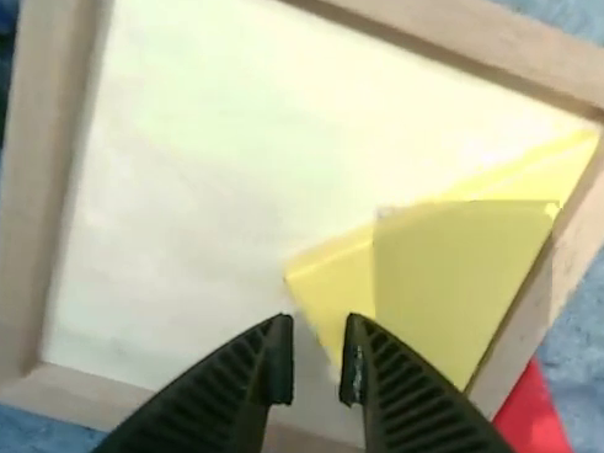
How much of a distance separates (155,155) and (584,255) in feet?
0.299

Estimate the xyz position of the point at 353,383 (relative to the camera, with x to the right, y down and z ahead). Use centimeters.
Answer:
(1.0, 3.1, 11.1)

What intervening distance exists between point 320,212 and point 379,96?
0.027 m

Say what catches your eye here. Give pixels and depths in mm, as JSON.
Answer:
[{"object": "yellow triangle", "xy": [464, 277], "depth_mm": 117}, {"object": "tray", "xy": [47, 177], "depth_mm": 116}]

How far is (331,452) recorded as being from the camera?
0.140 m

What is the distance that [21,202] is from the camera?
0.387 feet

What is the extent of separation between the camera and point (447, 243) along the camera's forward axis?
114 mm

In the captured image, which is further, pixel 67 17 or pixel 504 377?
pixel 504 377

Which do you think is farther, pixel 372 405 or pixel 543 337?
pixel 543 337

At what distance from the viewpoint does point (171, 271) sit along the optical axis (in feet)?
0.419

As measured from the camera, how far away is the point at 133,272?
0.128m

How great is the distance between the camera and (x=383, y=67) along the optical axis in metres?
0.106

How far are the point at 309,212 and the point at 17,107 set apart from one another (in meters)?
0.060

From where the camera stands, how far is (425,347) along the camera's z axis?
125mm

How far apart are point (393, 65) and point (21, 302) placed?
0.096 m

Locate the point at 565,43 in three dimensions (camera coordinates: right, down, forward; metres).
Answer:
(0.046, -0.032, 0.096)

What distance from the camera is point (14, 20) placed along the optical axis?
11.0 centimetres
